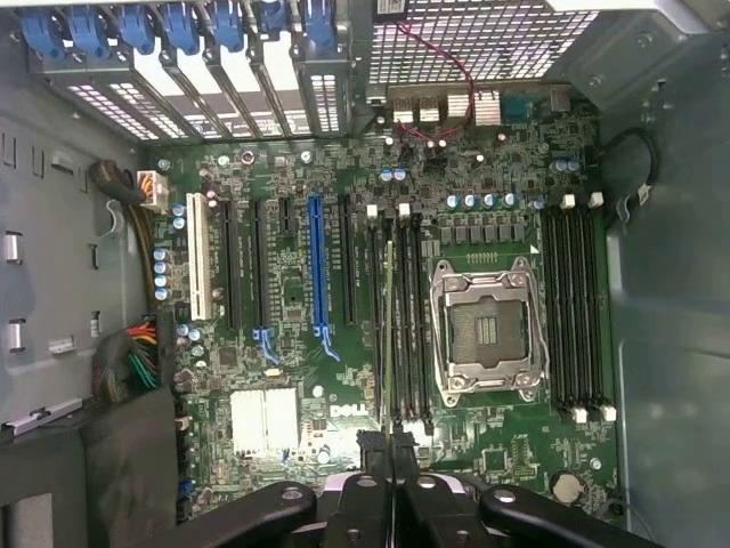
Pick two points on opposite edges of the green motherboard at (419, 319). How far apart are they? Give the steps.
Actual span: about 30.3 cm
Edge pixels: (179, 336), (607, 306)
Span in pixels = sqrt((607 - 179)^2 + (336 - 306)^2) = 429 px
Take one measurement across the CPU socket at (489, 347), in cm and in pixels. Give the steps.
Actual span: about 8.2 cm
Edge pixels: (484, 273), (493, 391)
Span in pixels = sqrt((493 - 484)^2 + (391 - 273)^2) = 118 px
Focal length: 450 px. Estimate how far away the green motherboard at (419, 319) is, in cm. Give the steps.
Distance from the camera = focal length * actual span / span in pixels = 450 * 30.3 / 429 = 31.8 cm
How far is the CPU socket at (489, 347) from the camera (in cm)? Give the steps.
Distance from the camera = focal length * actual span / span in pixels = 450 * 8.2 / 118 = 31.3 cm
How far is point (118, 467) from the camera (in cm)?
22.0
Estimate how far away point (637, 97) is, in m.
0.253
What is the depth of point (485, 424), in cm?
31.8
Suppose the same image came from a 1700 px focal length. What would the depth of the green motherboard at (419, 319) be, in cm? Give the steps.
Distance from the camera = focal length * actual span / span in pixels = 1700 * 30.3 / 429 = 120.1 cm
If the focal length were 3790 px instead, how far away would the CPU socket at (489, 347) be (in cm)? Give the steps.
Distance from the camera = focal length * actual span / span in pixels = 3790 * 8.2 / 118 = 263.4 cm
